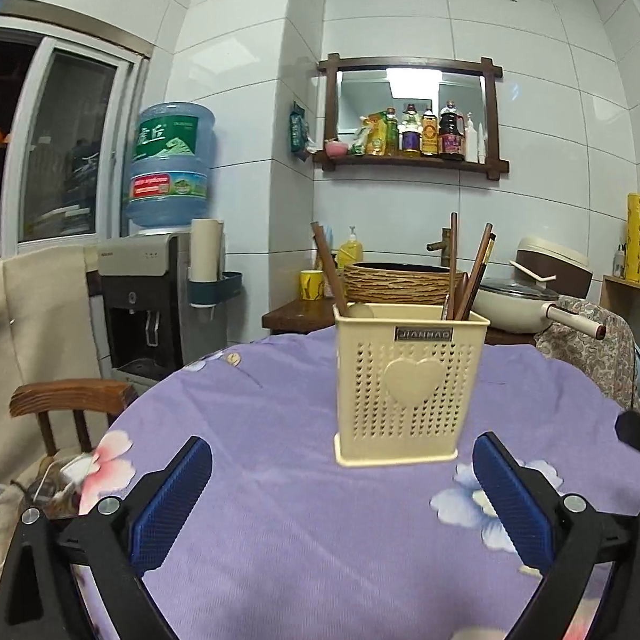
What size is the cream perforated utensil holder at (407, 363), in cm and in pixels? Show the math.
Physical size ≈ 16.8 cm
Edge pixels: (411, 304), (412, 462)
Size in pixels = √((412 - 411)² + (462 - 304)²) = 158 px
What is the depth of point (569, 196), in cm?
101.3
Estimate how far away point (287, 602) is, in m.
0.165
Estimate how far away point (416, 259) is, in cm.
125.1
